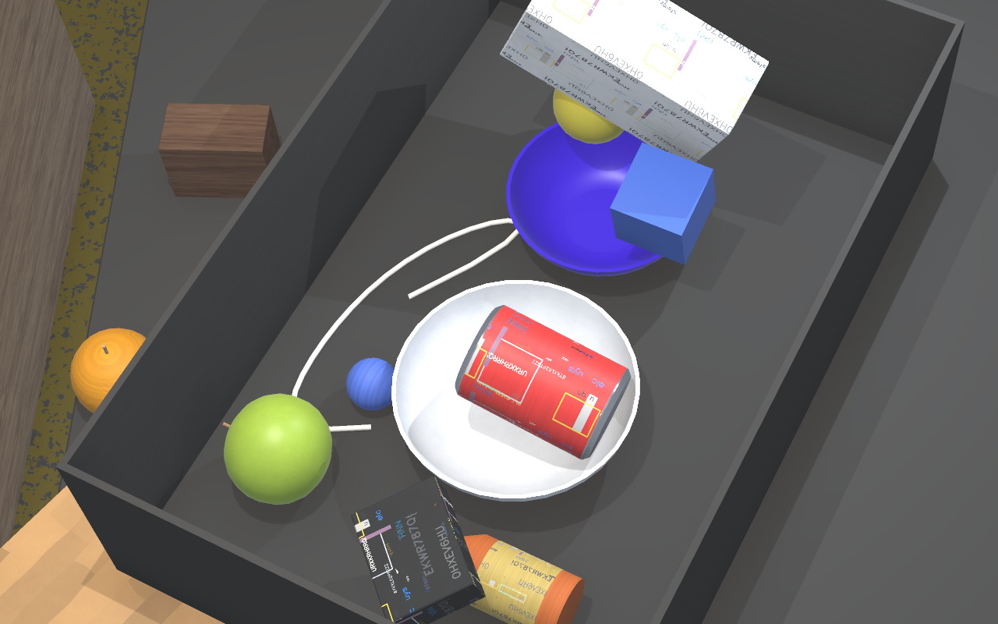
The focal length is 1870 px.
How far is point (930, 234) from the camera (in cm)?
147.9
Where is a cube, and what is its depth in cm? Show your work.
Location: (663, 203)
Edge pixels: (645, 248), (681, 158)
Span in pixels = sqrt((681 - 645)^2 + (248 - 158)^2) = 97 px
Actual span ≈ 7.6 cm
Depth = focal length * actual span / span in pixels = 1870 * 7.6 / 97 = 146.5 cm
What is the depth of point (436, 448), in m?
1.380
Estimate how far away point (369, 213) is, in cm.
151.5
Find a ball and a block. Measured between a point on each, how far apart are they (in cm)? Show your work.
Ball: at (370, 384), depth ≈ 139.1 cm
Block: at (217, 147), depth ≈ 148.1 cm
Gap in the image plane ≈ 22.4 cm
Depth gap = 148.1 - 139.1 = 9.0 cm
Straight-line distance = sqrt(gap in the image plane^2 + depth gap^2) = sqrt(22.4^2 + 9.0^2) = 24.1 cm
